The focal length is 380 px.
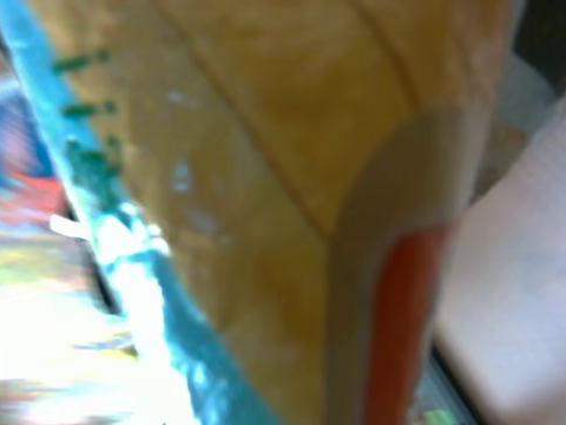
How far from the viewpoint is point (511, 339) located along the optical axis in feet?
0.952

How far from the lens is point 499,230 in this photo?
0.864 ft

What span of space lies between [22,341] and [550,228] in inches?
56.86

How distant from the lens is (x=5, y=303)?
3.552 feet

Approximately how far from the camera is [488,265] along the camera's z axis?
0.285 m

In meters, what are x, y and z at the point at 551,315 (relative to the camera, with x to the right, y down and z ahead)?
(0.167, 0.065, 0.248)

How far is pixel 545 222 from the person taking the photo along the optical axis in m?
0.229

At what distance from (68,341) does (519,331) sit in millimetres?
1366

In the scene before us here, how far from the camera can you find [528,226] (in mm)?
240

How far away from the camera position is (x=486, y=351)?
12.71 inches

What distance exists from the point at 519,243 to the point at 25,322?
53.26 inches

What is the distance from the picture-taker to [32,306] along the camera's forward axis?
3.676 feet

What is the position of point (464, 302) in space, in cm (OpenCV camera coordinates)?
(15.1, 7.5, 32.8)

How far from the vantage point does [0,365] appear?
120.9cm

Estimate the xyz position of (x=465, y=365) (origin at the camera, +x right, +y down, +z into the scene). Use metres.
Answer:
(0.167, 0.141, 0.362)

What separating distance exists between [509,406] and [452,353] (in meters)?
0.064
